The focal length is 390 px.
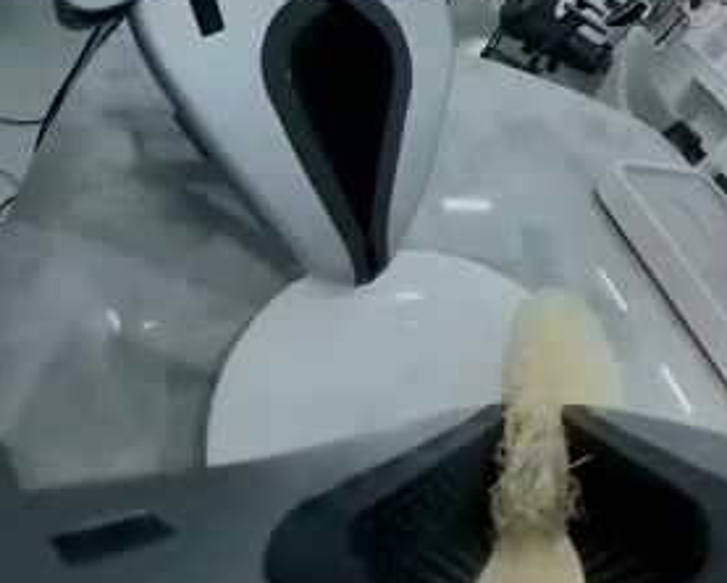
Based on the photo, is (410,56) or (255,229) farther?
(255,229)

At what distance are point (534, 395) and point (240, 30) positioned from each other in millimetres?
126

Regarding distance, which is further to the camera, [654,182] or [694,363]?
[654,182]

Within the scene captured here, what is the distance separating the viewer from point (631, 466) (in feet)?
0.21

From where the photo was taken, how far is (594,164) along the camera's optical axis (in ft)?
0.96

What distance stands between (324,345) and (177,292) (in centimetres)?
5.6

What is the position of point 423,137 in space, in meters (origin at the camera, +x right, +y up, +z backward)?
(0.018, 0.051, -0.127)

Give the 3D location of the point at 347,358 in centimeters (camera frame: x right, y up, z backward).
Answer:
(-0.6, -2.3, -14.9)

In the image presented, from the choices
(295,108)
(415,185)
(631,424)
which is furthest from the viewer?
(415,185)

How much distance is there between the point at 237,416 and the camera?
0.13m

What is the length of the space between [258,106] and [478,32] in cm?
280.2

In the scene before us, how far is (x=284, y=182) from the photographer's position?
11.1 centimetres

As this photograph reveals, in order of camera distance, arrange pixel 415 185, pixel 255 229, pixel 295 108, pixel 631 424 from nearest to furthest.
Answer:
pixel 631 424, pixel 295 108, pixel 415 185, pixel 255 229

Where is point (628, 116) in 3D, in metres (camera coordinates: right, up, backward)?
(0.338, 0.230, -0.406)

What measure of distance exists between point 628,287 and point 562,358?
0.14 m

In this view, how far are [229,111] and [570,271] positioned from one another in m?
0.19

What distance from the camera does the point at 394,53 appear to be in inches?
4.30

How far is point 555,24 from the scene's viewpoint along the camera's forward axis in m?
1.41

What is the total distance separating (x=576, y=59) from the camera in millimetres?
1509

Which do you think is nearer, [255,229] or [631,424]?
[631,424]

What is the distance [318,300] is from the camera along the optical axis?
0.16 metres

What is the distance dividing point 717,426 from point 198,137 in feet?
0.92

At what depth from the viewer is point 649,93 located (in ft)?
2.58
